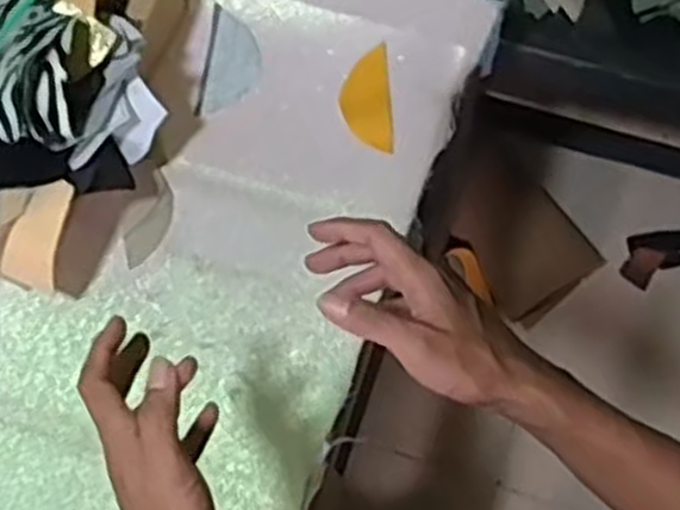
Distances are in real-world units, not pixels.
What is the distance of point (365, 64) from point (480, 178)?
2.283 feet

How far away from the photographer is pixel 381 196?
864mm

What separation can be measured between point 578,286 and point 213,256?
0.889 m

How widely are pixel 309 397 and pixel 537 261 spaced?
857mm

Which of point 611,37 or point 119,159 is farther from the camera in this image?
point 611,37

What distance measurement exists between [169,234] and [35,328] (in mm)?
145

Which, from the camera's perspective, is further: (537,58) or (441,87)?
(537,58)

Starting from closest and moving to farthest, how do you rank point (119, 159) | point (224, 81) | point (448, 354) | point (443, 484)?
point (448, 354), point (119, 159), point (224, 81), point (443, 484)

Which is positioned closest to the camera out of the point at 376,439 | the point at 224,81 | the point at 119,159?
the point at 119,159

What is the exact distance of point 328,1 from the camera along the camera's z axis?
3.019ft

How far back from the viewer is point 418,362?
0.509 metres

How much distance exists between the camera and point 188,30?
35.96 inches

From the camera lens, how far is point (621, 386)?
1.538 metres

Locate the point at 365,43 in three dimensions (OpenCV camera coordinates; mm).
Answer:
(24, -203, 901)

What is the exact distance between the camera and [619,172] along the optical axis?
1628mm

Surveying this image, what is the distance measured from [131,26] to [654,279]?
1.062 meters

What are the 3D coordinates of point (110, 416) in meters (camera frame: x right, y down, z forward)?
(-0.124, 0.087, 0.513)

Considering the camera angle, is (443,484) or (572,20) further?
(443,484)

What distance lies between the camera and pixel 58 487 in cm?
80.3

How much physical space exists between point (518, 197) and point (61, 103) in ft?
3.215

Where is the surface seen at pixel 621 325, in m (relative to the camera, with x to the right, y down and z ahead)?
(0.470, 0.119, 1.560)

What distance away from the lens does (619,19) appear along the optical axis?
1.031 m

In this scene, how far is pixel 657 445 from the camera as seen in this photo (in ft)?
1.646
